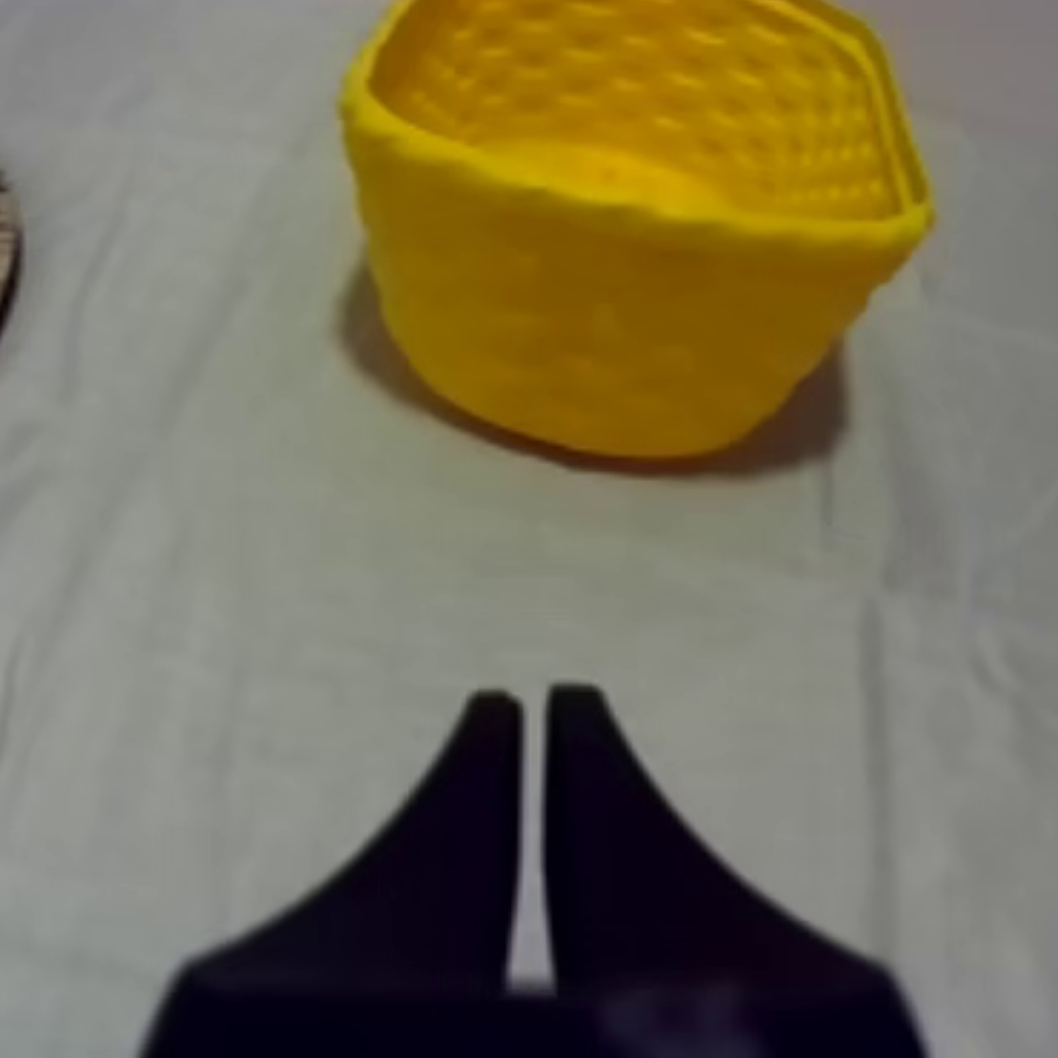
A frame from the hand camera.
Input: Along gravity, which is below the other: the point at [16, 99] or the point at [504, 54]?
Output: The point at [16, 99].
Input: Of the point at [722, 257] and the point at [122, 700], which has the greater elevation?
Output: The point at [722, 257].
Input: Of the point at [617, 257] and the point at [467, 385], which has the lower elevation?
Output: The point at [467, 385].
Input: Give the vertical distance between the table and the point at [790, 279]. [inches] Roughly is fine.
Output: 4 inches.
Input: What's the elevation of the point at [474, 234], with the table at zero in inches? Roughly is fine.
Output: 3 inches.
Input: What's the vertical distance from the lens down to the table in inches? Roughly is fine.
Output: 10 inches.
